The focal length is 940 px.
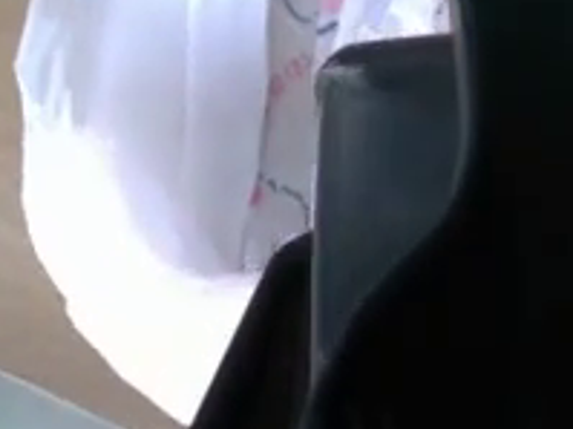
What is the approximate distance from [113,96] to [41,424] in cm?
126.9

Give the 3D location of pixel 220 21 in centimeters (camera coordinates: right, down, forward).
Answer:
(-3.3, -10.1, 51.7)

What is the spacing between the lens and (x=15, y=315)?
1.929 ft

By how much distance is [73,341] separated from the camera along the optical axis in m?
0.55

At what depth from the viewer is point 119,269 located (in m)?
0.45

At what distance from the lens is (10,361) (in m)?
0.58

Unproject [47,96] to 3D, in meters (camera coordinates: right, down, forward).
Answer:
(-0.123, -0.061, 0.521)

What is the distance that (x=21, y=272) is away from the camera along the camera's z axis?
59.6cm

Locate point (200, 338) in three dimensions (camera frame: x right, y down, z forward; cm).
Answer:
(-3.5, 5.3, 40.1)

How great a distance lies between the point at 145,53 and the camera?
529mm

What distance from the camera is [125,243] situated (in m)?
0.47

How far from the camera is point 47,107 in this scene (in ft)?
1.70

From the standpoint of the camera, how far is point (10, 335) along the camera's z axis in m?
0.59
